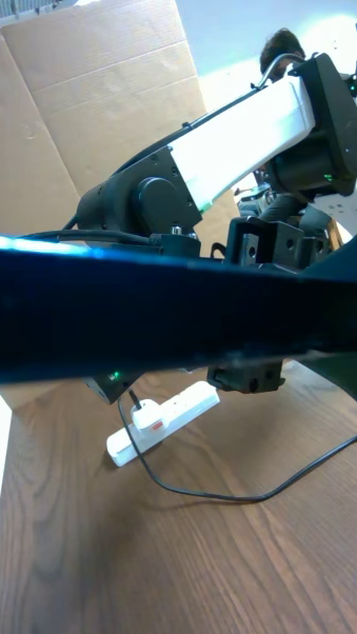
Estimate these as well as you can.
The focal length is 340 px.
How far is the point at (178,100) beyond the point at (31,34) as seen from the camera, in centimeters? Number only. 14.2
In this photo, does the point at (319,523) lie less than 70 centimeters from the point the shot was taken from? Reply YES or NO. YES
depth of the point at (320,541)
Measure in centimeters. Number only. 34.0
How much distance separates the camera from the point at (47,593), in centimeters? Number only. 40.2
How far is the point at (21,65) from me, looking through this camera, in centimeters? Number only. 70.7
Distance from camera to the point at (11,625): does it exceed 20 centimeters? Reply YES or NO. YES
